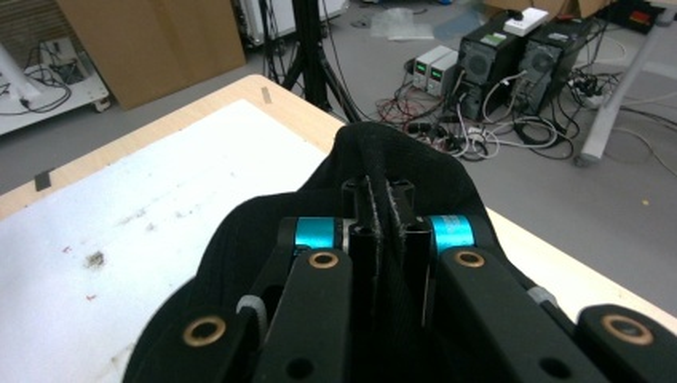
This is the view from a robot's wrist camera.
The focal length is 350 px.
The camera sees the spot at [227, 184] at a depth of 0.53 metres.
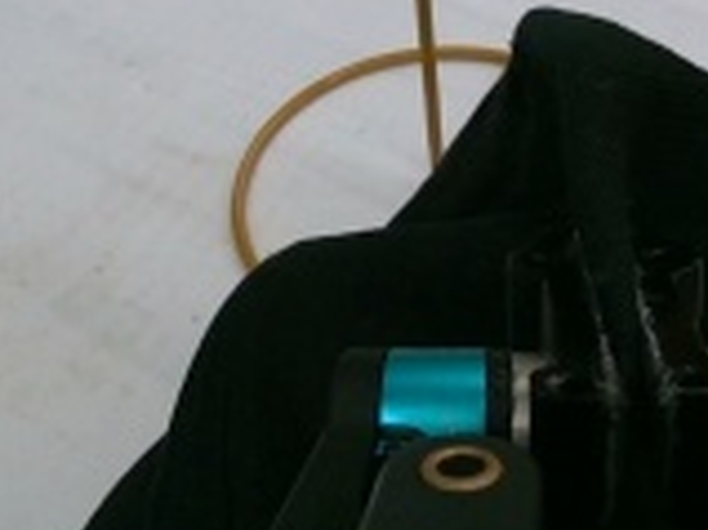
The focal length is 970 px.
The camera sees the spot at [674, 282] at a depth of 0.10 metres.
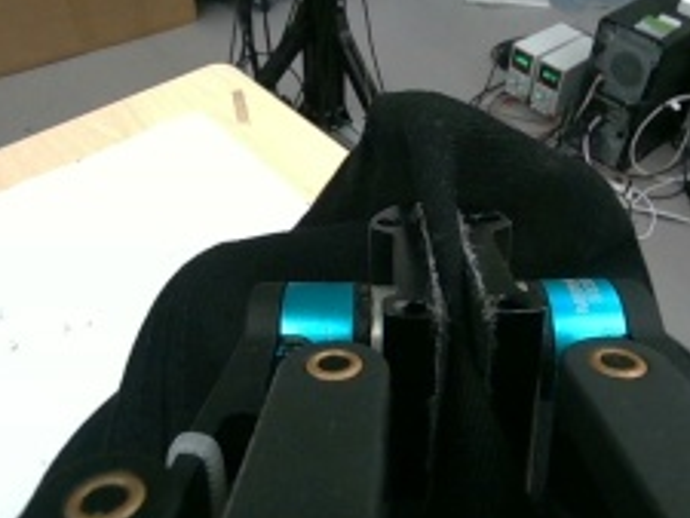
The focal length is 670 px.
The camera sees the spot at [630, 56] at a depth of 1.46 metres.
